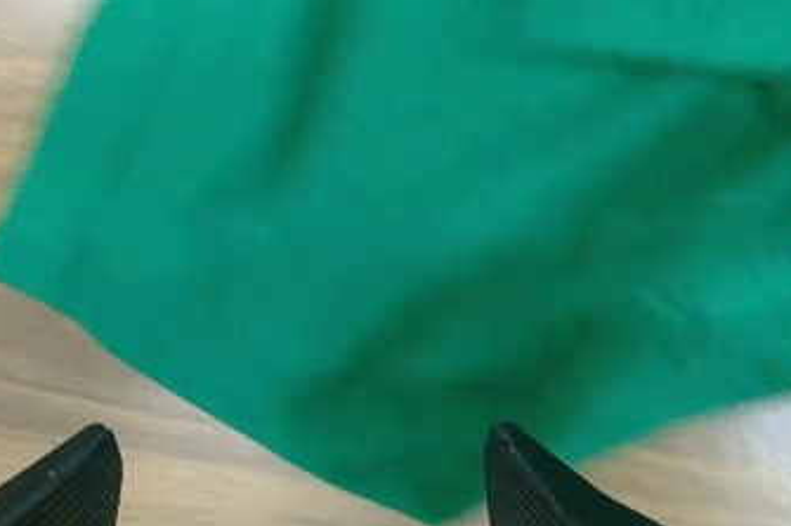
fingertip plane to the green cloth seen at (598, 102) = 0.057 m.
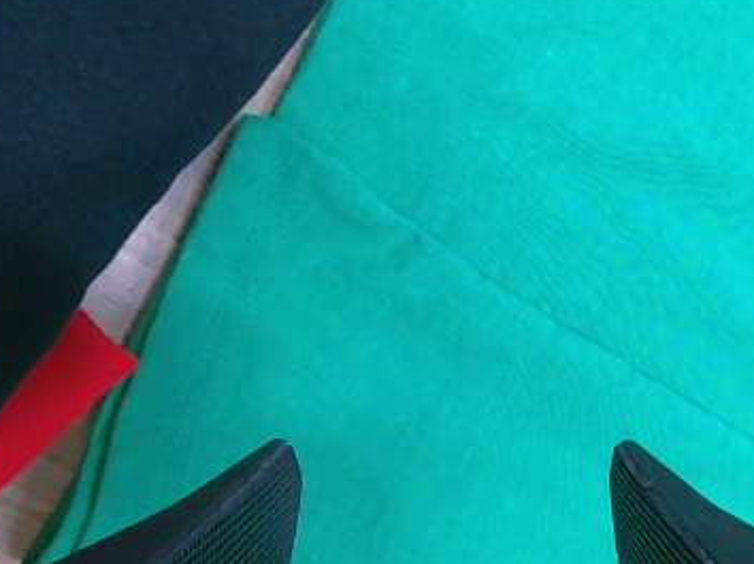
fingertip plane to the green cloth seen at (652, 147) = 0.139 m.
